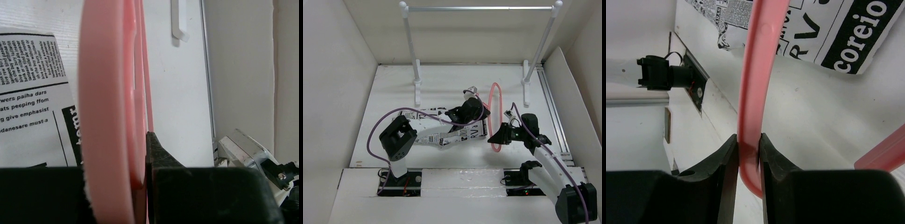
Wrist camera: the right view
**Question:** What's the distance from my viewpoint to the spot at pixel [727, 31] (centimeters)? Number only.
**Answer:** 29.8

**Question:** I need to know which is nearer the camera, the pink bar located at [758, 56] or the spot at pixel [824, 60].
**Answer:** pink bar located at [758, 56]

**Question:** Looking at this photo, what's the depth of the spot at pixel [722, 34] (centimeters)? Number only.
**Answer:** 31.0

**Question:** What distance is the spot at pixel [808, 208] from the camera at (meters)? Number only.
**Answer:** 0.030

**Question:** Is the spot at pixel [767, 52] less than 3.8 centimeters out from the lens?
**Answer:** no

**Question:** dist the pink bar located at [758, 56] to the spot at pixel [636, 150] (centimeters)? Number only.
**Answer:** 110.9

